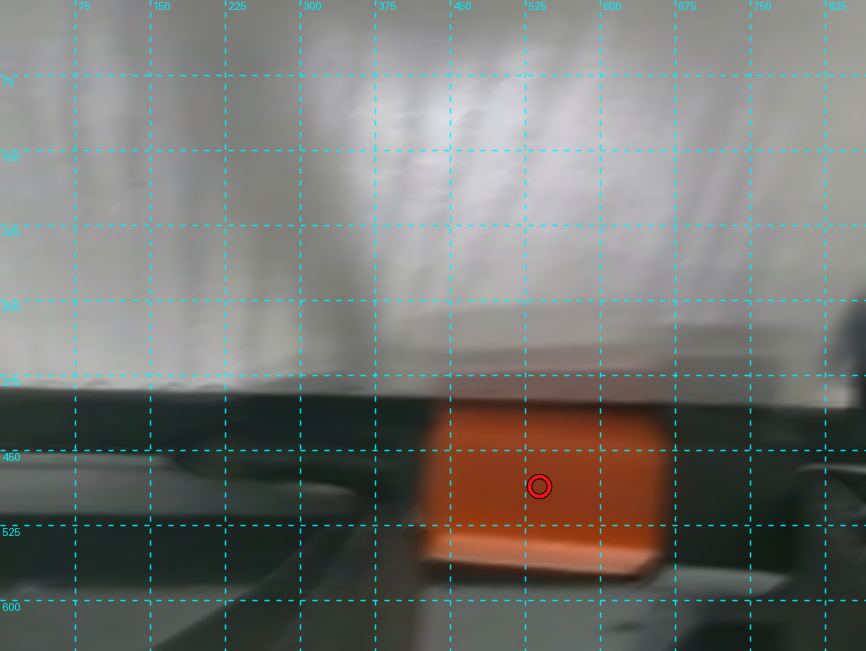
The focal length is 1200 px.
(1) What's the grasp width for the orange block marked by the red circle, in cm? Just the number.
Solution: 1.9
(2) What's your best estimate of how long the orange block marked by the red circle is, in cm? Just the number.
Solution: 2.7
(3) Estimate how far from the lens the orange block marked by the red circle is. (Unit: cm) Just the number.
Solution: 13.3
